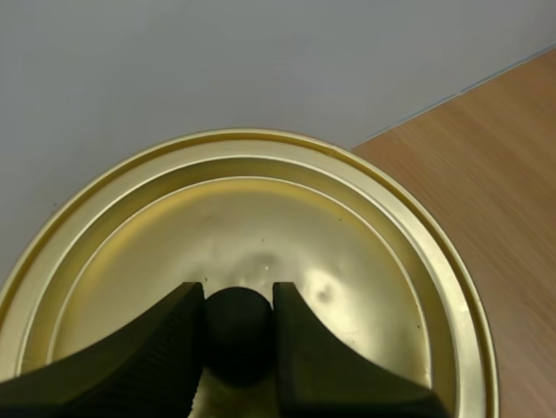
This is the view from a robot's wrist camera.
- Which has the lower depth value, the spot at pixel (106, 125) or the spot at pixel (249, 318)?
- The spot at pixel (249, 318).
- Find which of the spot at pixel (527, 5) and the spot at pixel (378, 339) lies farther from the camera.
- The spot at pixel (527, 5).
